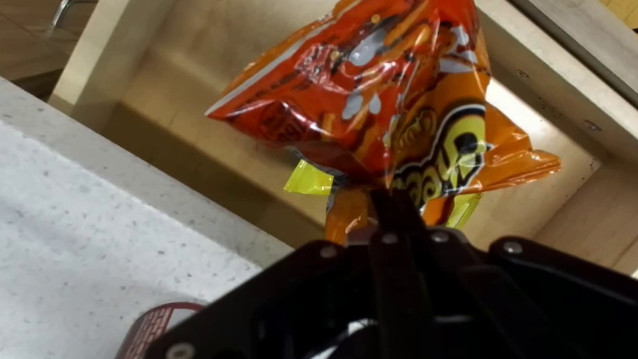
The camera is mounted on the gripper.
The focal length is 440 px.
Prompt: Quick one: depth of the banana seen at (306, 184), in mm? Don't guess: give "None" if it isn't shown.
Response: None

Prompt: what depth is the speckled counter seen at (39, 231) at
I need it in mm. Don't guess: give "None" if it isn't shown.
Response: 193 millimetres

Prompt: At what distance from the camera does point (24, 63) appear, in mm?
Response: 295 millimetres

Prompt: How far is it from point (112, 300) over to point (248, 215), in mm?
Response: 161 millimetres

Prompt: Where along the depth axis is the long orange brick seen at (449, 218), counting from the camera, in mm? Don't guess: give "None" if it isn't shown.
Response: None

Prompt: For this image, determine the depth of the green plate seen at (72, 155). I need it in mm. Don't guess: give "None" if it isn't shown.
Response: None

